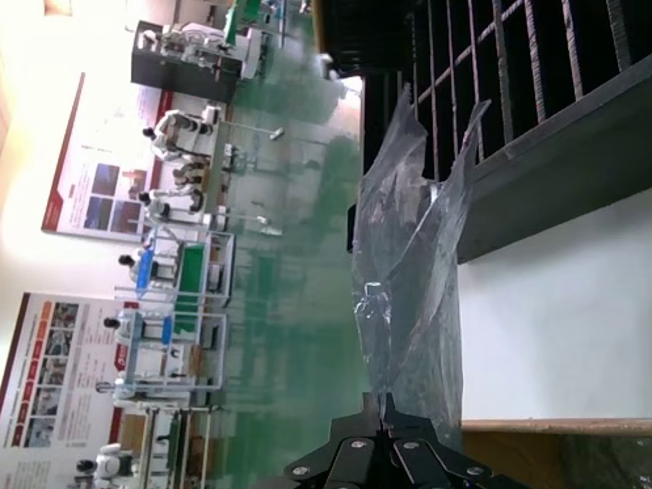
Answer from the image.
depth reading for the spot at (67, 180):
7.62 metres
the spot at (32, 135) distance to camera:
7.60 metres
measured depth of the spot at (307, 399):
3.56 metres
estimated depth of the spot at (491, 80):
0.50 metres
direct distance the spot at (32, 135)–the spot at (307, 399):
6.34 metres
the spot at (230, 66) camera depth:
6.91 metres
